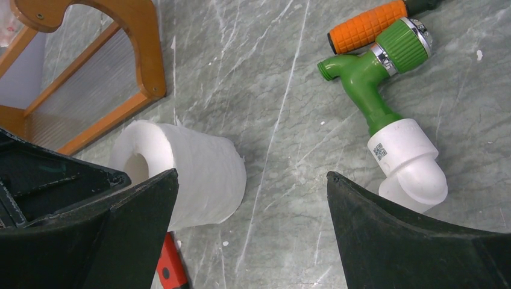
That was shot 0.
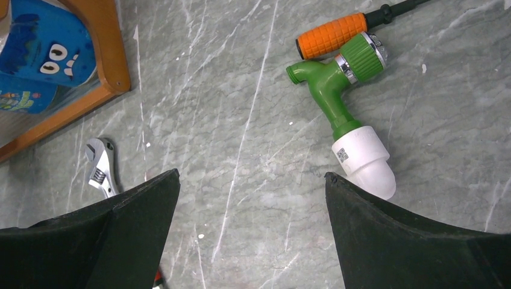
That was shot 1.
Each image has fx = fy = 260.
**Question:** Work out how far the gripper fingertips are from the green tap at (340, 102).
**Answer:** 12.5 centimeters

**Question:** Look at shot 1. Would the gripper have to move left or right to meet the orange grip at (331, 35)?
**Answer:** right

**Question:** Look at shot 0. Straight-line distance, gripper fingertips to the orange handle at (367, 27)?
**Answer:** 16.8 centimeters

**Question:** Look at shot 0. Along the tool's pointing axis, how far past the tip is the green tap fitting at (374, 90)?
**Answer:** 8.6 centimeters

